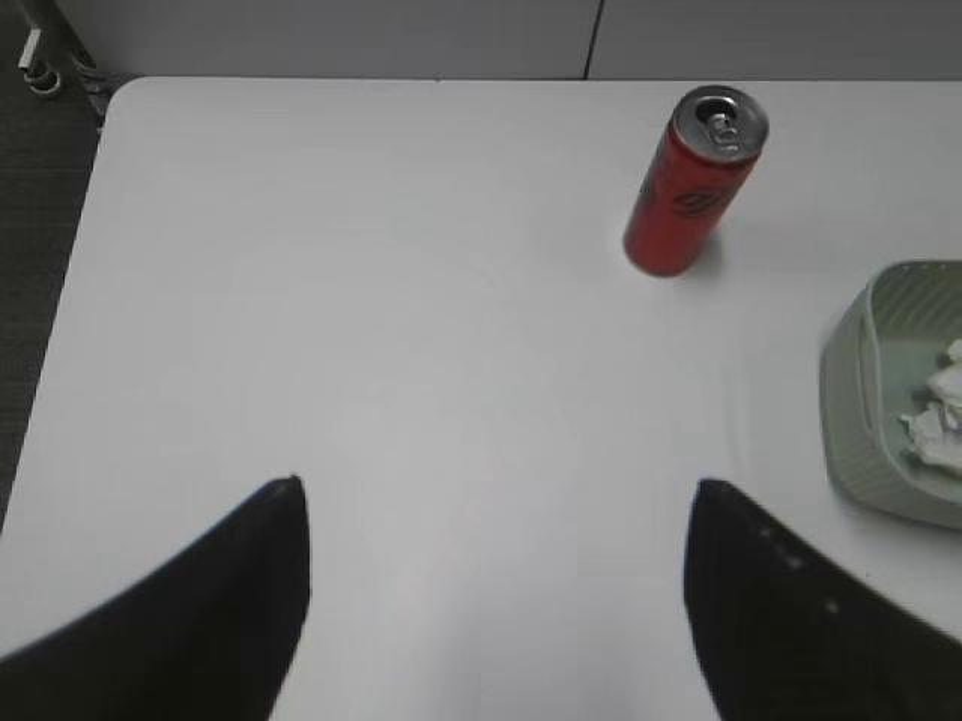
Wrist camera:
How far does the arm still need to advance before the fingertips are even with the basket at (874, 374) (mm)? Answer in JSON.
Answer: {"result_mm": 281}
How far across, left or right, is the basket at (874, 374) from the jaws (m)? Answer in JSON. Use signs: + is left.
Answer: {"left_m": -0.214}
